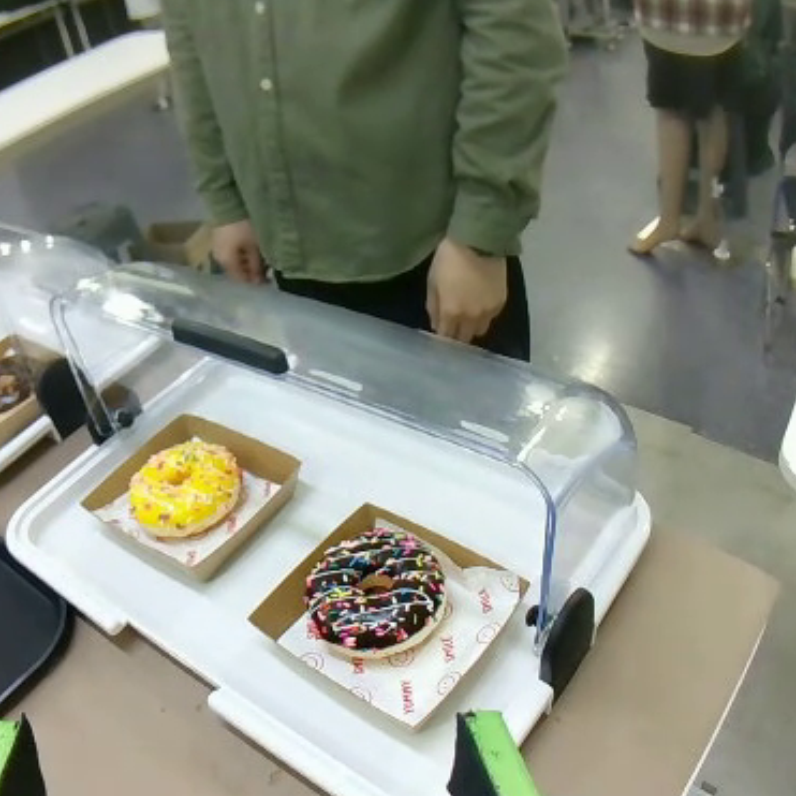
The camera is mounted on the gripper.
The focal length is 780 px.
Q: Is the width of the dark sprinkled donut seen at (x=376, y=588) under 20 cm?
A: Yep
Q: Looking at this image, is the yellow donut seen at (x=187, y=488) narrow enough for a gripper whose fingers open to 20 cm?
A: Yep
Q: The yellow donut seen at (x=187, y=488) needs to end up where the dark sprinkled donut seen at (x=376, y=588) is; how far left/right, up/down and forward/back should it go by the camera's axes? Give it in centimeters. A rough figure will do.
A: Right 14 cm, down 7 cm, back 11 cm
